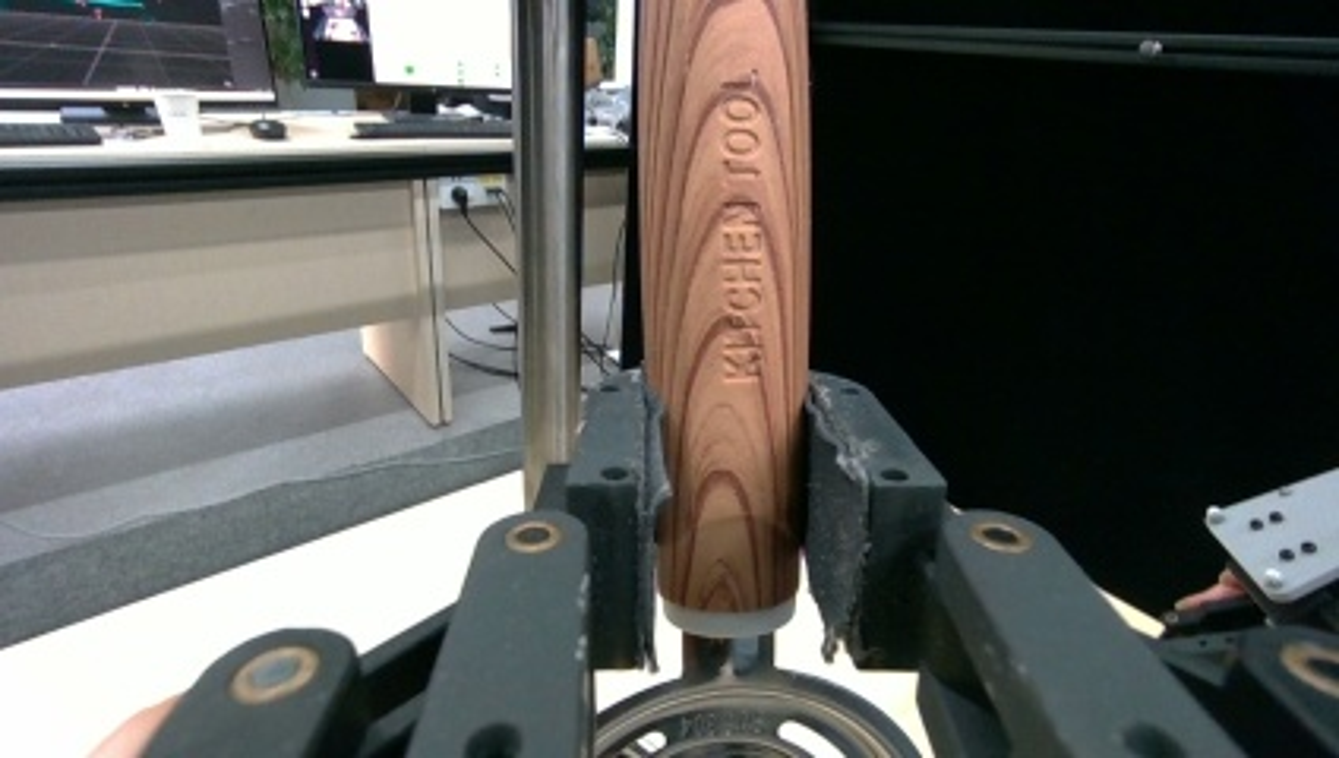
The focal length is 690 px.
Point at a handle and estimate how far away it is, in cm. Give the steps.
Position in the image: (727, 298)
Opposite edges: (642, 320), (810, 320)
Size in pixels = 810 − 642 = 168 px
Real size ≈ 2.5 cm
Depth = focal length × real size / size in pixels = 690 × 2.5 / 168 = 10.3 cm
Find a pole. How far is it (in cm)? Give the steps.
Position in the image: (547, 238)
Opposite edges: (520, 254), (580, 253)
Size in pixels = √((580 − 520)² + (254 − 253)²) = 60 px
Real size ≈ 1.8 cm
Depth = focal length × real size / size in pixels = 690 × 1.8 / 60 = 20.7 cm
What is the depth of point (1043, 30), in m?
1.037
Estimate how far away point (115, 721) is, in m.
0.363
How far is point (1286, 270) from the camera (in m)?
0.861
